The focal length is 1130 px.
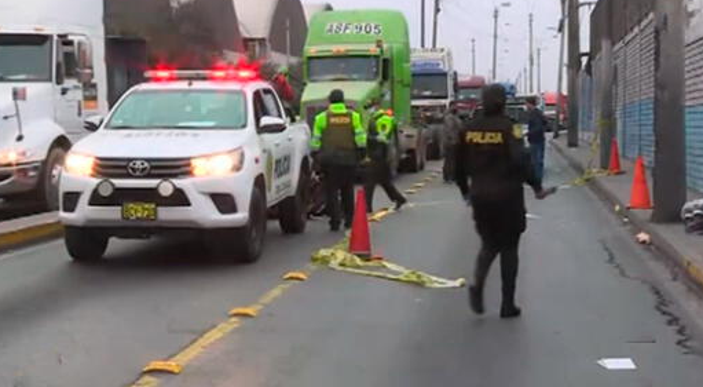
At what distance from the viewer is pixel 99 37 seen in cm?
1995

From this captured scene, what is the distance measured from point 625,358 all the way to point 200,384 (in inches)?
111

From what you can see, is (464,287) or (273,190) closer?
(464,287)

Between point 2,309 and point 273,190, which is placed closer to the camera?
point 2,309

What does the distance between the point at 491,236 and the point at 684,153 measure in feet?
22.3

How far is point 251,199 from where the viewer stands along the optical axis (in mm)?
11344

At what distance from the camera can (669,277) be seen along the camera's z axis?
442 inches

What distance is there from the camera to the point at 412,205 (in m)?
18.6

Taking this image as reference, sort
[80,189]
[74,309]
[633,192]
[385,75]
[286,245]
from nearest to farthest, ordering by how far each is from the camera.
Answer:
[74,309]
[80,189]
[286,245]
[633,192]
[385,75]

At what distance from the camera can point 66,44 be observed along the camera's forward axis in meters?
17.2

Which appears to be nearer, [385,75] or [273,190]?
[273,190]

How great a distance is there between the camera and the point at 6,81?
16.4 metres

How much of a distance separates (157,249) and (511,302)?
531 centimetres

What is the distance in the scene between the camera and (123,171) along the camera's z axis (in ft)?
35.4

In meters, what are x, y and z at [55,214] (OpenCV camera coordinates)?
(-4.04, 0.28, 15.28)

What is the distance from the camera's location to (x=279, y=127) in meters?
12.0

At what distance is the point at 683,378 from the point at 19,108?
37.7ft

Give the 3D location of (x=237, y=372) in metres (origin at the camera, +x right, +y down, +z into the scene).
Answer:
(-0.71, 1.12, 7.01)

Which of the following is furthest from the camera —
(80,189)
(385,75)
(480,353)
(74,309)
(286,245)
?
(385,75)

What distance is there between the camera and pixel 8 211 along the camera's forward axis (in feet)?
57.4

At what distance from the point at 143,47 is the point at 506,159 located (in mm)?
16459

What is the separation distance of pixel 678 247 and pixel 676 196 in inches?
104

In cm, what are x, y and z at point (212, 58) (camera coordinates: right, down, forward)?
(-745, -723, 6021)
